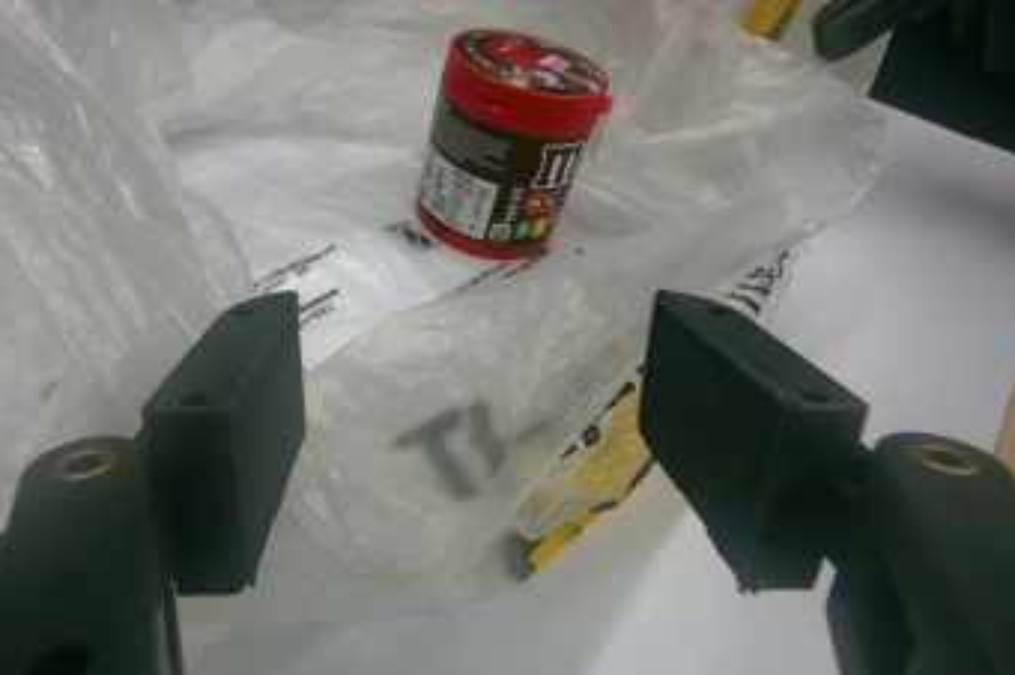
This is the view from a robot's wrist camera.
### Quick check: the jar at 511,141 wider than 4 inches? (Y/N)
N.

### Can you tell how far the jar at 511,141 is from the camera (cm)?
24.2 centimetres.

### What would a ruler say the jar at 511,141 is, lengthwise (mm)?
88 millimetres.

